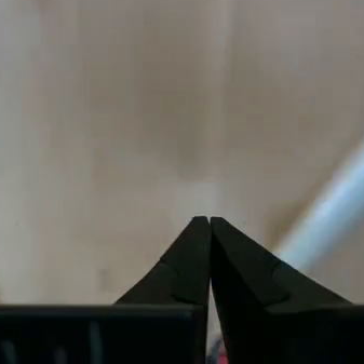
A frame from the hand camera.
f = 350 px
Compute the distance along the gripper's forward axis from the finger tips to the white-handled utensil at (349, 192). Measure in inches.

about 0.7 inches

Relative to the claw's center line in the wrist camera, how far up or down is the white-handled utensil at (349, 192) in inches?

0.2 inches up

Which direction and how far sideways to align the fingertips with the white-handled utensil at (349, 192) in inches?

2.0 inches to the right

